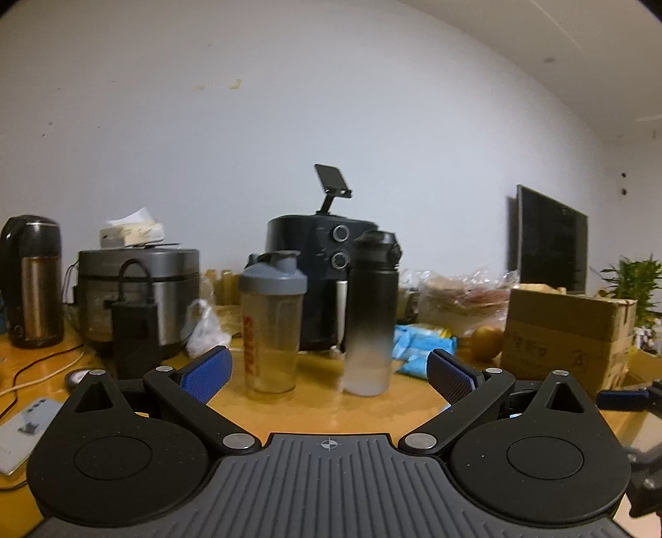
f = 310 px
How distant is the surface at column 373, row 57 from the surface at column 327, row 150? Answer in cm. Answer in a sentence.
The surface at column 327, row 150 and the surface at column 373, row 57 sit about 53.6 centimetres from each other.
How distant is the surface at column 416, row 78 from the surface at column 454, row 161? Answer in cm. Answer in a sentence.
The surface at column 454, row 161 and the surface at column 416, row 78 sit about 42.8 centimetres from each other.
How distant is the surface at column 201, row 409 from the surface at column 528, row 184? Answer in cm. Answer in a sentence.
The surface at column 528, row 184 and the surface at column 201, row 409 sit about 188.9 centimetres from each other.
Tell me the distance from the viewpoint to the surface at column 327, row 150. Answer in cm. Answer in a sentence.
The range from the camera to the surface at column 327, row 150 is 105.7 centimetres.
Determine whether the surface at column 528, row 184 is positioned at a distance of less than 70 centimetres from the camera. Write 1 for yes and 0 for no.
0
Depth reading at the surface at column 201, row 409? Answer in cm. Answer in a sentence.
Looking through the camera, the surface at column 201, row 409 is about 7.3 centimetres away.
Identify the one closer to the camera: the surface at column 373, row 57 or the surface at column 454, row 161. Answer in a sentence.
Of the surface at column 373, row 57 and the surface at column 454, row 161, the lower depth value goes to the surface at column 373, row 57.
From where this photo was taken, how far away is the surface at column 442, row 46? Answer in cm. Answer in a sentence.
The surface at column 442, row 46 has a depth from the camera of 118.4 centimetres.
